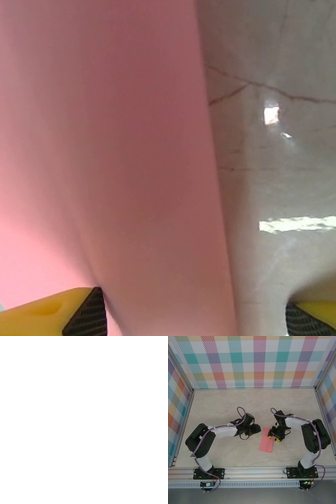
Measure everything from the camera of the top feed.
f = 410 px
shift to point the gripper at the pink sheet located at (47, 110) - Left 2.5cm, up 5.0cm.
